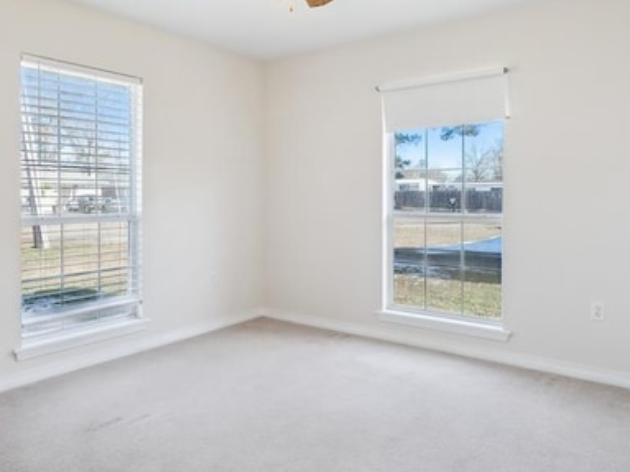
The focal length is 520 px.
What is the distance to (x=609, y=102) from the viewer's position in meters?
3.37

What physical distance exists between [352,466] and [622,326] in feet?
6.84

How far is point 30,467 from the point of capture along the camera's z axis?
2.20 metres

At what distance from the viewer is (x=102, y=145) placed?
3.55 m

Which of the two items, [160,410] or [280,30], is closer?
[160,410]

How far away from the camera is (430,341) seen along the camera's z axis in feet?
13.7

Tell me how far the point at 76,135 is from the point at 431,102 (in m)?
2.64

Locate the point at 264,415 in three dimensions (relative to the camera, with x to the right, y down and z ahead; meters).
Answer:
(-0.28, 0.95, 2.83)

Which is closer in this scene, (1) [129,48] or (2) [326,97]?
(1) [129,48]

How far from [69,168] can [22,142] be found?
0.37m

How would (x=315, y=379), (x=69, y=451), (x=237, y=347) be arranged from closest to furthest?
(x=69, y=451) < (x=315, y=379) < (x=237, y=347)

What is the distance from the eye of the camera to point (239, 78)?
15.2ft

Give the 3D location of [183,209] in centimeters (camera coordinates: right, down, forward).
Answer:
(-110, -22, 420)

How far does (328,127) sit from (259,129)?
0.74m

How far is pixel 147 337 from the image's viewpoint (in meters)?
3.95

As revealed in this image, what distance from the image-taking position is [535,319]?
12.3 ft

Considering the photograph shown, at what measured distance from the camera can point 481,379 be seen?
3511mm

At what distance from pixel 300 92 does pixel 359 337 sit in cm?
224

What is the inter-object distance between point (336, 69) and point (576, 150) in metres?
2.00

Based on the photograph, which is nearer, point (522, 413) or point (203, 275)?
point (522, 413)

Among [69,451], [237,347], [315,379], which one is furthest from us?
[237,347]

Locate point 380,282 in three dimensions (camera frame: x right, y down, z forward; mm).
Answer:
(526, 370, 4400)

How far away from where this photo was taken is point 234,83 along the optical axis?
15.1ft
